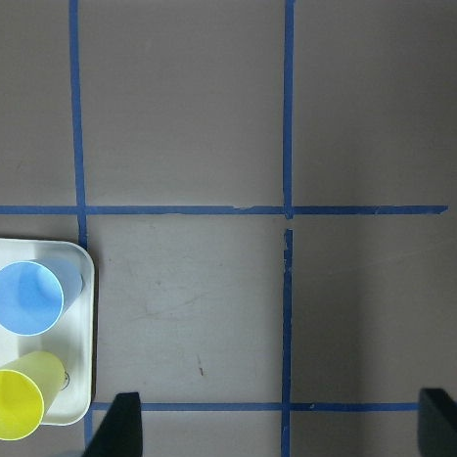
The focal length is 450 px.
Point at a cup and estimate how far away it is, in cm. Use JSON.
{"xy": [31, 293], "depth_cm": 50.7}
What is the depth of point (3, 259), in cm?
53.0
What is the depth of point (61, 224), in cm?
52.7
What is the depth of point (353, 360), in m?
0.55
